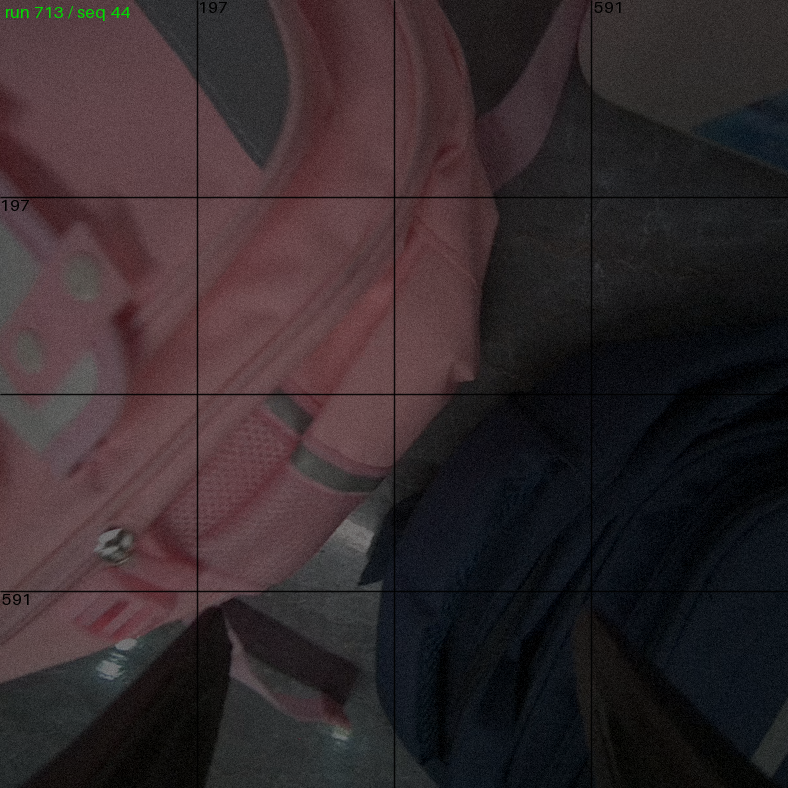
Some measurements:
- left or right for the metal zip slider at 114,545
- left
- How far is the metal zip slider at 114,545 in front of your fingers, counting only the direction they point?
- around 2.0 in
